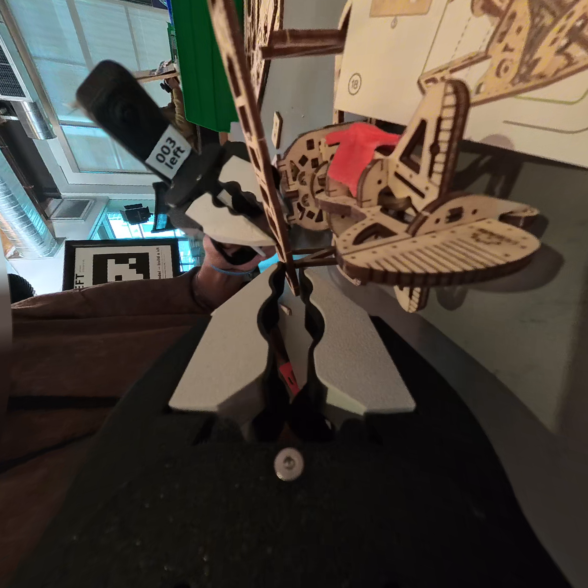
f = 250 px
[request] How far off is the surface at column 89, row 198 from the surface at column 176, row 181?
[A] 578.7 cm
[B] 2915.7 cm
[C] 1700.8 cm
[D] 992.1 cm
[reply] [A] 578.7 cm
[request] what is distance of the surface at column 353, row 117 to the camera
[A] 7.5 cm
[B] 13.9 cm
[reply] [B] 13.9 cm
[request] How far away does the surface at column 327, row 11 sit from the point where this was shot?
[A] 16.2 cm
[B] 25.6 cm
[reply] [A] 16.2 cm
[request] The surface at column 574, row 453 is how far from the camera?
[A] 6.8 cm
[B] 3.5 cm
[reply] [A] 6.8 cm
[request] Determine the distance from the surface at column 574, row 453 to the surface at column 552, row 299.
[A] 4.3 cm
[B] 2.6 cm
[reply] [A] 4.3 cm
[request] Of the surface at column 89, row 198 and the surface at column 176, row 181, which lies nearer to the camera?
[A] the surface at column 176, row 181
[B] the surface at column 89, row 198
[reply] [A] the surface at column 176, row 181
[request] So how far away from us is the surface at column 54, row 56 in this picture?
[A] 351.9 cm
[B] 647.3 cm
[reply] [A] 351.9 cm
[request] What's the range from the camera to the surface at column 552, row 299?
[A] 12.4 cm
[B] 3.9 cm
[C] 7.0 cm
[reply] [C] 7.0 cm
